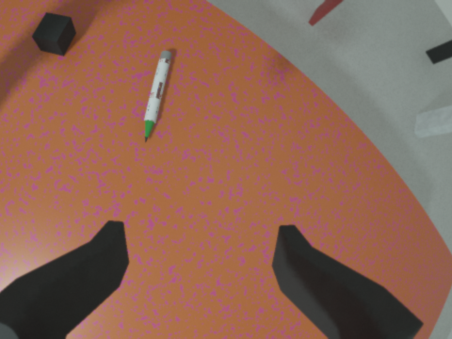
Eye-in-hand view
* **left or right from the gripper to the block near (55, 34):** left
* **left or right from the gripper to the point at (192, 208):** left
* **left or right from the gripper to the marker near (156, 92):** left
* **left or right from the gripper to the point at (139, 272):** left
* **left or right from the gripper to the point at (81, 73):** left
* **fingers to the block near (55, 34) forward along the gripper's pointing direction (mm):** 245
